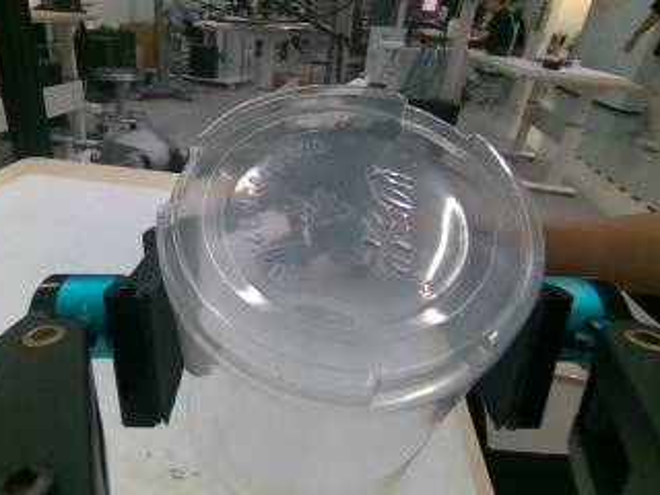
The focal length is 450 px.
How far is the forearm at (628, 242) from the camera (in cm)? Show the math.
Actual span ≈ 6.1 cm
Endpoints: (628, 215), (628, 289)
Span in the image = 289 - 215 = 74 px
Depth = focal length × actual span / span in the image = 450 × 6.1 / 74 = 37.1 cm
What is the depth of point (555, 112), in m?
3.269
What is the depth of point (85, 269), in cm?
40.9
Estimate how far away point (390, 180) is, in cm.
8.6
